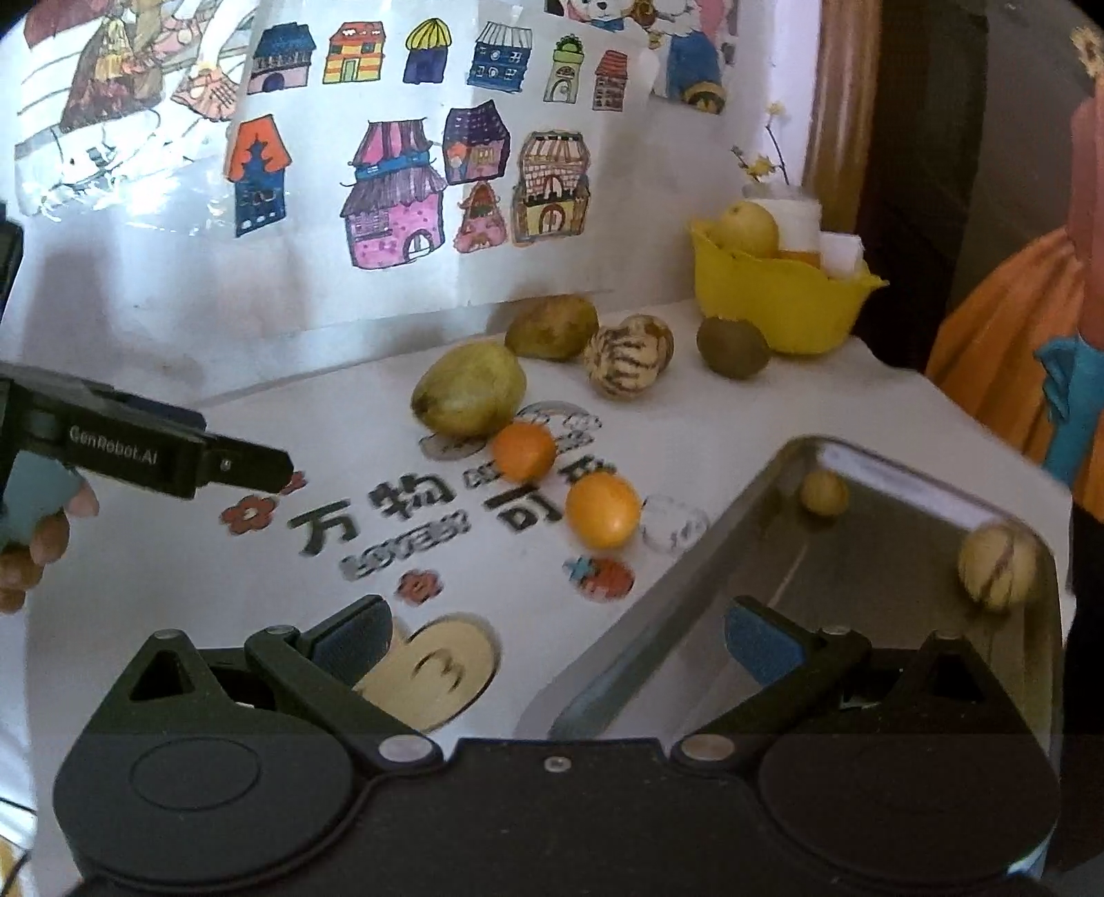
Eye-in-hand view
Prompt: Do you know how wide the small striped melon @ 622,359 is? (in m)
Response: 0.051 meters

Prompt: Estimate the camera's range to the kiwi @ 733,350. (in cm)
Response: 38.3 centimeters

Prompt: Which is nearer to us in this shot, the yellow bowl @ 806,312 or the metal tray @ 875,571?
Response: the metal tray

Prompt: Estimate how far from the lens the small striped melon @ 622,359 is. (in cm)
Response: 32.7 centimeters

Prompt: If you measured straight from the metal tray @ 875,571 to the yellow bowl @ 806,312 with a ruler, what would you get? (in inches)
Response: 10.5 inches

